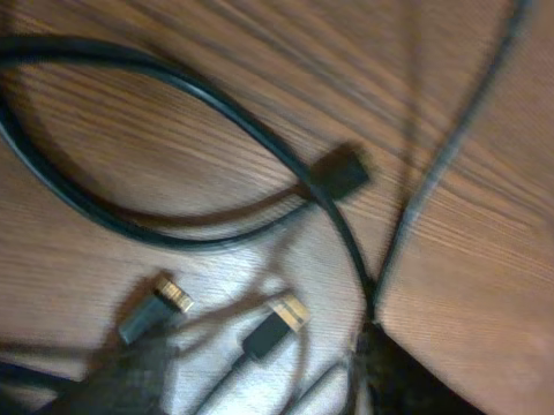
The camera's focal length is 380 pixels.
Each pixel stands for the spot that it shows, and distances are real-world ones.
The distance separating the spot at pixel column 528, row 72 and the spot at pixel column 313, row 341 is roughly 0.186m.
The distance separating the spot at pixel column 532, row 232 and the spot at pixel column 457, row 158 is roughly 0.119m.
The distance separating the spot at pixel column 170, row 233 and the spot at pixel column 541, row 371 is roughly 0.431m.
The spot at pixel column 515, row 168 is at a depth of 0.230m.
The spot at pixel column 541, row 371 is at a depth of 0.386m.
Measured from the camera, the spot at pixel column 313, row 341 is 0.200m away.
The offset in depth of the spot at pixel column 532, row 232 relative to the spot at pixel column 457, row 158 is 0.068m.
